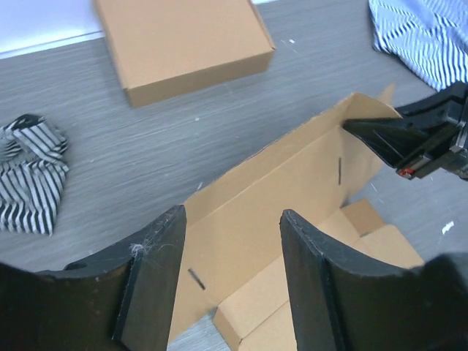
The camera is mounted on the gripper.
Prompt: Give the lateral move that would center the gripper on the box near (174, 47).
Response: 3.8 in to the left.

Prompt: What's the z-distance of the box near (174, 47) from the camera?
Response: 18.3 in.

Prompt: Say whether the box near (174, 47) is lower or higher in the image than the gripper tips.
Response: Higher.

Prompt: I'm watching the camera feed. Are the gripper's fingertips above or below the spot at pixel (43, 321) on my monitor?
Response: Above.

